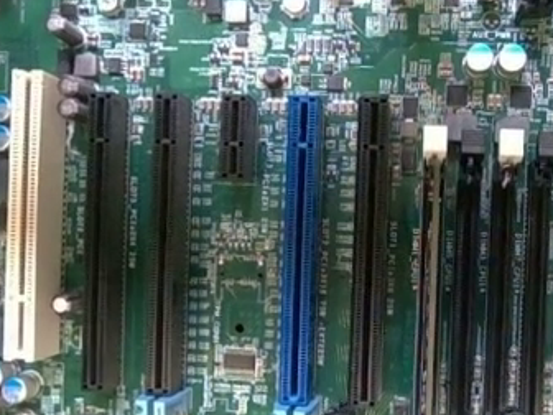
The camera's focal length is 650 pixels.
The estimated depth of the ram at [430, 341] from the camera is 18.6cm.
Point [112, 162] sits 20.8cm from the camera.
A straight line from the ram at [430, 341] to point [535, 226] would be 4.6cm long.
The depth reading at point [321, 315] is 19.6cm.
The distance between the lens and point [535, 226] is 18.0cm.
